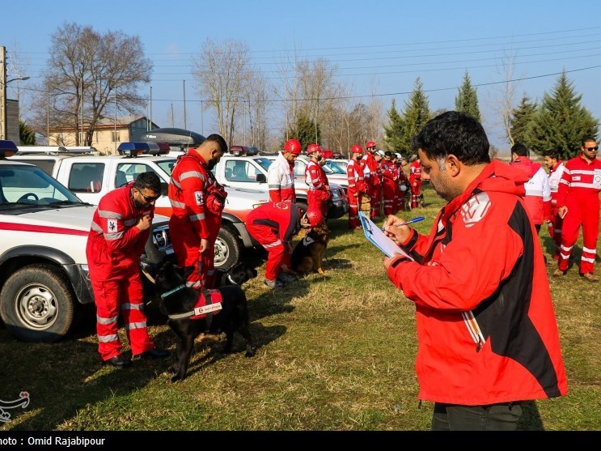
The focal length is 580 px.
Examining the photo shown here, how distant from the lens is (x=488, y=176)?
2.27 meters

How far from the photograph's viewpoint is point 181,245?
6.11m

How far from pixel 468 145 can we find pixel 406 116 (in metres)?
43.1

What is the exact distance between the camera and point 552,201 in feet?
35.9

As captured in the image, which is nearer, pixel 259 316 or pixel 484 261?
pixel 484 261

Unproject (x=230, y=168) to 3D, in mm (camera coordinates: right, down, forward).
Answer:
(-1492, -1216, 12442)

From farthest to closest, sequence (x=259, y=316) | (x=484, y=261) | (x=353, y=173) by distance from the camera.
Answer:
(x=353, y=173) → (x=259, y=316) → (x=484, y=261)

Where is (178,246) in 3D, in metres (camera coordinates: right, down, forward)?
(-1.29, 0.22, 6.12)

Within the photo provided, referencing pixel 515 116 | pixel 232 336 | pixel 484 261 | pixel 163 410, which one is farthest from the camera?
pixel 515 116

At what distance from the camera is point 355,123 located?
56.3 metres

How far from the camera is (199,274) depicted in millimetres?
6149

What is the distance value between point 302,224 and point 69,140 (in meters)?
60.6

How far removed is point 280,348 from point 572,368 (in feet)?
9.07

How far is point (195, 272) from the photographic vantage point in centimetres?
610

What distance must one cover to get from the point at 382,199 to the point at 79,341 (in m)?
12.6

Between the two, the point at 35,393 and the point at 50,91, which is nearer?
the point at 35,393

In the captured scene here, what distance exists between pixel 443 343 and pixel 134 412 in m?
2.92

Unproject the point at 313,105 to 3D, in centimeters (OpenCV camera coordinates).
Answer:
(114, -1049, 5074)

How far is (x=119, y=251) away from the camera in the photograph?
5.23 m

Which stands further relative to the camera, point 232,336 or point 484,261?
point 232,336

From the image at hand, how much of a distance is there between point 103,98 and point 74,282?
198 feet

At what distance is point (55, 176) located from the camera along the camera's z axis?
31.2ft

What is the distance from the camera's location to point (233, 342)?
6115mm
